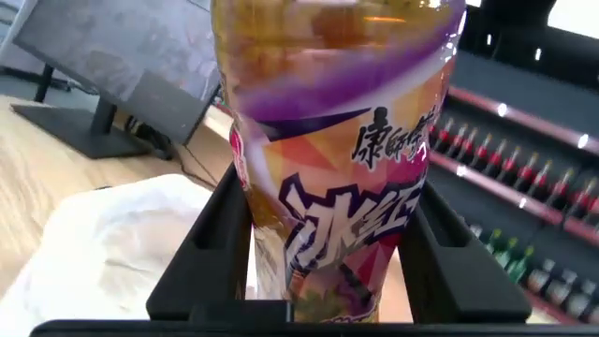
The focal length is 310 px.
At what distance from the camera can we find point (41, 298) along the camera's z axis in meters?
0.271

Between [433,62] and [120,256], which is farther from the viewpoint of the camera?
[120,256]

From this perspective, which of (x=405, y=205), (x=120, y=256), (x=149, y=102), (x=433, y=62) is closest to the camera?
(x=433, y=62)

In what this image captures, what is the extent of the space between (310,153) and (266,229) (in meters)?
0.032

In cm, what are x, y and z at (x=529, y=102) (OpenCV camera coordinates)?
(118.2, -34.4, 155.6)

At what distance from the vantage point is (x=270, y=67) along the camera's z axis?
60 millimetres

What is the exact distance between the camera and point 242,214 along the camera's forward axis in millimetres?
92

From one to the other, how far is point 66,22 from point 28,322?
71.6 centimetres

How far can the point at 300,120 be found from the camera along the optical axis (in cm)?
6.3

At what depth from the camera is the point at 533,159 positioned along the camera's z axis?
1467mm

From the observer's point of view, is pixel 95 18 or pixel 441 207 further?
pixel 95 18

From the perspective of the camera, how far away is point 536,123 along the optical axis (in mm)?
1447

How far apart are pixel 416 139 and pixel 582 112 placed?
76.21 inches

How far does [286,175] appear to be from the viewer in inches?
2.82

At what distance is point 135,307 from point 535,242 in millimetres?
1985

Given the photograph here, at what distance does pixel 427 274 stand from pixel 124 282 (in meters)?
0.408

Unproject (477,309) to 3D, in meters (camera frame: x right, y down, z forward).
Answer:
(0.037, 0.029, 0.063)

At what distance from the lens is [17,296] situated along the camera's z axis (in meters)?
0.267

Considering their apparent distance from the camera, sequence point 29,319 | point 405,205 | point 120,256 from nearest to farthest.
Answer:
point 405,205
point 29,319
point 120,256

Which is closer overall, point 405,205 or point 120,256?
point 405,205

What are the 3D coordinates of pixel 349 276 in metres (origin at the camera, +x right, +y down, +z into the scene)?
(0.015, 0.032, 0.091)

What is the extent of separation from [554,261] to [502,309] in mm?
2081

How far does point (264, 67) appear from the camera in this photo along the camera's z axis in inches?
2.37
